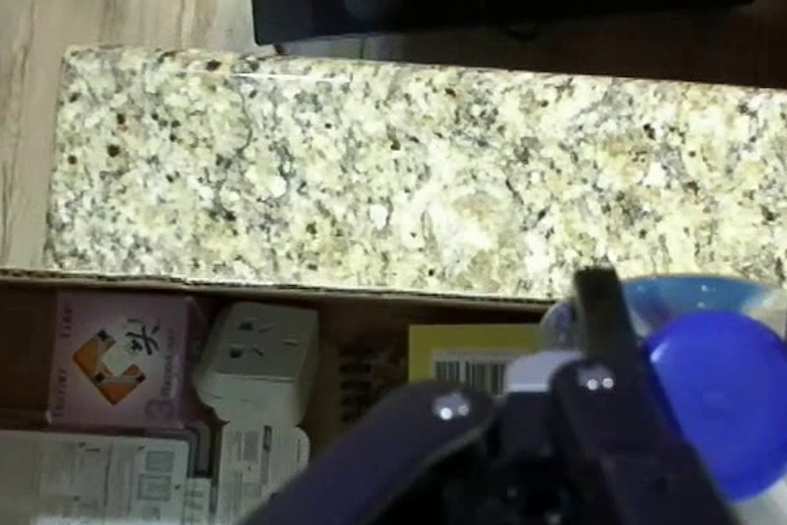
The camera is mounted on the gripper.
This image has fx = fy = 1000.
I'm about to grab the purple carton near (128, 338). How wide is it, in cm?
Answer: 6.2
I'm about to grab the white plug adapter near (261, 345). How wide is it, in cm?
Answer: 5.3
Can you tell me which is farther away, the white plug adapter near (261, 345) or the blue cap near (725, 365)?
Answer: white plug adapter
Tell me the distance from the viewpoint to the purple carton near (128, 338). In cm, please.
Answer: 46.1
